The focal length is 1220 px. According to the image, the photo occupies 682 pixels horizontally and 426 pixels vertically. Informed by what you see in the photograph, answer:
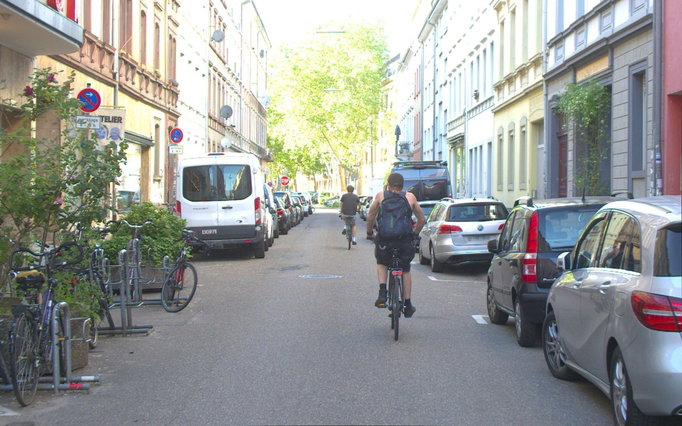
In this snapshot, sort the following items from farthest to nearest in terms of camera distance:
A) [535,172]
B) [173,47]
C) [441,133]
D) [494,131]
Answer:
[441,133]
[494,131]
[173,47]
[535,172]

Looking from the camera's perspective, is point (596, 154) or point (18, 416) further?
point (596, 154)

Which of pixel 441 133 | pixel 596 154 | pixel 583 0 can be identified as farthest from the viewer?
pixel 441 133

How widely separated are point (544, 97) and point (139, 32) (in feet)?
39.7

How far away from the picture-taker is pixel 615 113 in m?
26.2

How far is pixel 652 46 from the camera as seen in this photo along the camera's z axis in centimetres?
2287

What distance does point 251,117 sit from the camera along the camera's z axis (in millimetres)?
78679

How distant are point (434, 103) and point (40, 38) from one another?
58.0m

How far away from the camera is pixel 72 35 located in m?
21.3

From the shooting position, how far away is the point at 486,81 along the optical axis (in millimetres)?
50674

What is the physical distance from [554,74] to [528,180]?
18.0 feet

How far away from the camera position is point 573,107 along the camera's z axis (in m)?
28.0

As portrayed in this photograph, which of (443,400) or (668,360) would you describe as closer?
(668,360)

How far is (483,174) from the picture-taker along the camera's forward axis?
51626mm

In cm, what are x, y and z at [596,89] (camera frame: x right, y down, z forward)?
(558, -256, 2635)

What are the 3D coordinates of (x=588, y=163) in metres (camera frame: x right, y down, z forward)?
(5.94, -1.08, 28.98)

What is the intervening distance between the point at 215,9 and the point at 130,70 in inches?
912

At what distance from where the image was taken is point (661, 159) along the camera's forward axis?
22.1 metres

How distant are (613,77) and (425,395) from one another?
17.9m

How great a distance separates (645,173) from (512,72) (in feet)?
65.5

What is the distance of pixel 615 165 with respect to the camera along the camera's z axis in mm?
26230

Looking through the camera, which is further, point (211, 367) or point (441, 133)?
point (441, 133)

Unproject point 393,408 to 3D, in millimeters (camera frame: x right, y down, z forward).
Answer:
(396, 1428, 8769)
